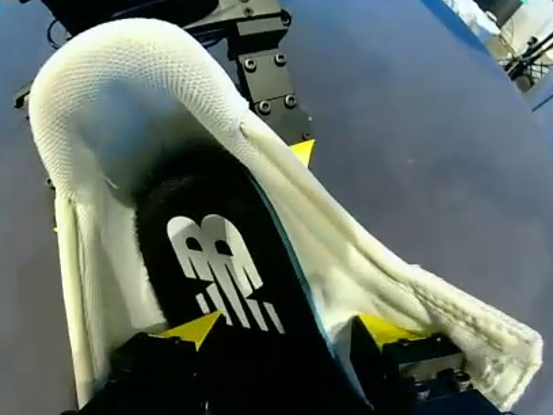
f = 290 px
Tell me if point column 88, row 232 is nearer to the camera than 16 centimetres.
yep
Point column 446, row 365 and point column 530, row 197: which one is nearer to the camera? Tell me briefly.
point column 446, row 365
Point column 216, row 22 — depth? Tell me briefly.
Approximately 9.6 centimetres.
